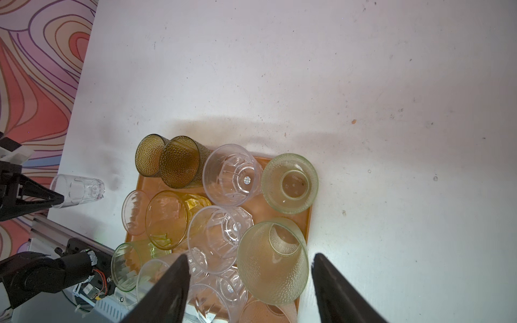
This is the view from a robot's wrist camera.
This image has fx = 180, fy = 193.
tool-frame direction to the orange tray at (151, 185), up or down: down
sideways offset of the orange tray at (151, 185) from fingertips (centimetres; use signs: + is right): -21.6
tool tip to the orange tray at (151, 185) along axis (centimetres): 28.8
